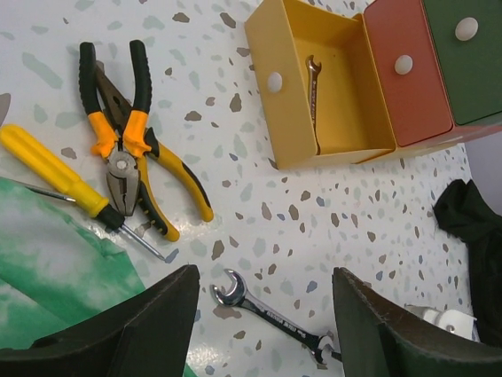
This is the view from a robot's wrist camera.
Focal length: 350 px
Input: Which way to the pliers at pixel (125,142) from the tool tip, left or right?
Output: left
Input: What advance is still needed to bring the fingertips level with the pliers at pixel (125,142)?
Output: 0.144 m
Input: Tell me the sideways distance I'd have to cover to line up with the screwdriver at pixel (15,137).
Output: 0.175 m left
Input: With 0.05 m more along my pointing direction, would I still be short of the screwdriver at pixel (15,137)?
Output: yes
Input: How far are the pincers' tips from the green drawer at pixel (484,82)?
Output: 0.337 m
